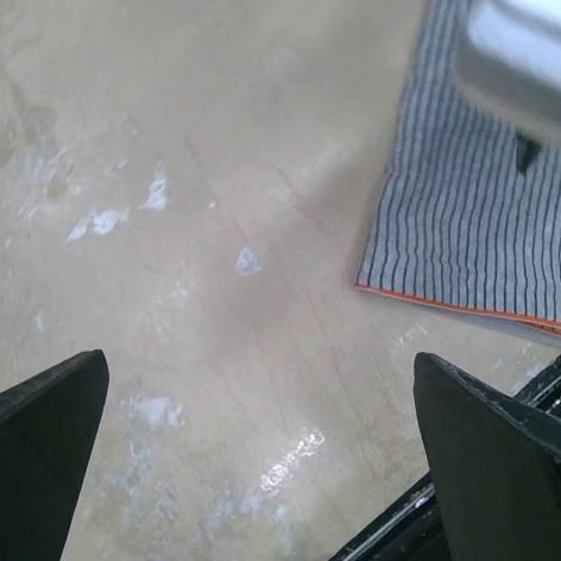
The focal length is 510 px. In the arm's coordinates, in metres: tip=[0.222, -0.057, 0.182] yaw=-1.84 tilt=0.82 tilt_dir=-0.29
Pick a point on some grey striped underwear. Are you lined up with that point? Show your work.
Grey striped underwear: at (492, 249)
Going straight down, the gripper lands at: (265, 312)
Error right in the picture ~ 0.147 m
Error up in the picture ~ 0.040 m
Picture right, in the arm's axes = (cos(yaw), sin(yaw)) = (cos(-1.84), sin(-1.84)) = (-0.266, -0.964)
Picture up, in the arm's axes = (-sin(yaw), cos(yaw)) = (0.964, -0.266)
Move = error right * picture right + error up * picture up = 0.147 * (-0.266, -0.964) + 0.040 * (0.964, -0.266) = (-0.001, -0.152) m
New position = tip + move = (0.222, -0.057) + (-0.001, -0.152) = (0.221, -0.209) m
Length of the move = sqrt((-0.001)**2 + (-0.152)**2) = 0.152 m
Lined up (within 0.02 m)? 0.152 >= 0.02, so no
